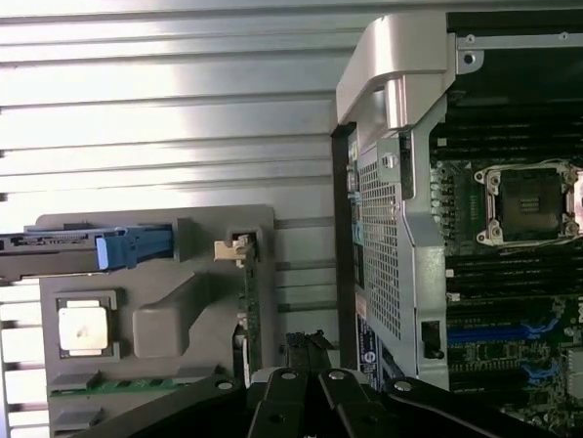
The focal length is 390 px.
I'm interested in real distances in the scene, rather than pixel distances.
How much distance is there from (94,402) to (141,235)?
0.684 feet

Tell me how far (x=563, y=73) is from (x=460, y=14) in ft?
0.42

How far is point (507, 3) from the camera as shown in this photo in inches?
14.39

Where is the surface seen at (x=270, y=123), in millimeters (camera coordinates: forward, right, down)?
(363, -19, -89)

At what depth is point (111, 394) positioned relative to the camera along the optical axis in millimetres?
322

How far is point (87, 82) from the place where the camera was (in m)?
0.36

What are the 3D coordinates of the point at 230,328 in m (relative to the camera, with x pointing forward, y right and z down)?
(0.357, -0.057, 0.102)

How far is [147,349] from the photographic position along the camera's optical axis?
0.21 m

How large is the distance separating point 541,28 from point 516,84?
0.10 metres

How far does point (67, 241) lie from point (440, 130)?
0.990 feet

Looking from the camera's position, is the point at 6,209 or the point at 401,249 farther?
the point at 6,209

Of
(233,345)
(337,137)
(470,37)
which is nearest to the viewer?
(470,37)

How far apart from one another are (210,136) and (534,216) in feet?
1.01

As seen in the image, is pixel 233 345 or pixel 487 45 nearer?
pixel 487 45

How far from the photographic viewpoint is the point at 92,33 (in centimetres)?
35.6

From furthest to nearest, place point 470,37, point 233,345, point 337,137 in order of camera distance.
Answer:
point 337,137 → point 233,345 → point 470,37

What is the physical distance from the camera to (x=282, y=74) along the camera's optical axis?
362 millimetres

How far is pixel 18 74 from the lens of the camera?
355 mm

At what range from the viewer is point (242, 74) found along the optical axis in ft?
1.19

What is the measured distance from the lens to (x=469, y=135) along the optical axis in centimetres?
34.8

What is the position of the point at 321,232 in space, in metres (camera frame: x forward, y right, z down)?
(0.365, 0.029, 0.013)

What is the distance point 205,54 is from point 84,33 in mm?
114
